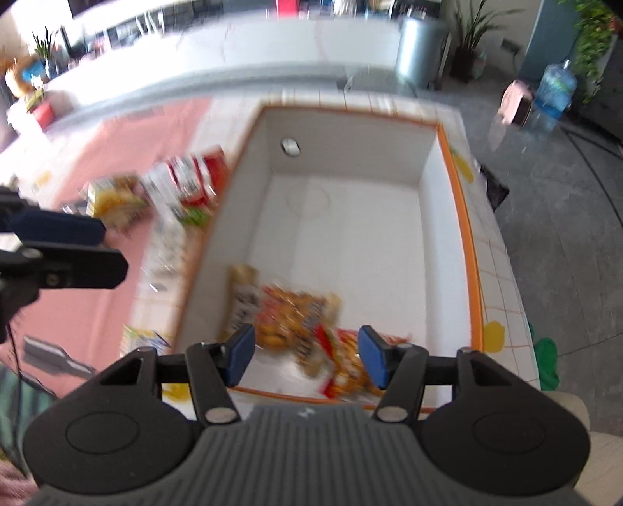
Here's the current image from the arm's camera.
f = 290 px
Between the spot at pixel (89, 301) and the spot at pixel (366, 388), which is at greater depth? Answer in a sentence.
Between the spot at pixel (89, 301) and the spot at pixel (366, 388), the one lying at greater depth is the spot at pixel (89, 301).

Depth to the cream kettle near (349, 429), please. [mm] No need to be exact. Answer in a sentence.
The camera can't see the cream kettle from here.

